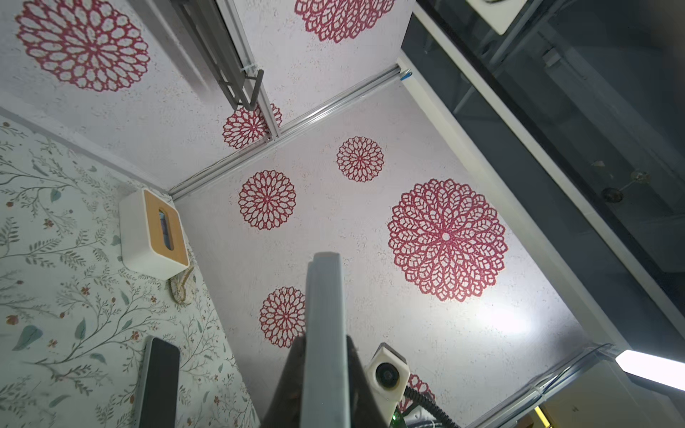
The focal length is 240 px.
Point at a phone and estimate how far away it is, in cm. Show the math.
Location: (158, 385)
Edge pixels: (139, 381), (177, 385)
Span in the image = √((177 - 139)² + (385 - 381)²) = 38 px
Real span ≈ 6.9 cm
Distance from the camera = focal length × real span / span in the image = 240 × 6.9 / 38 = 43.6 cm
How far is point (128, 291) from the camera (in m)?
0.456
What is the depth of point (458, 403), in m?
0.704
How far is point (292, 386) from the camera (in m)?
0.066
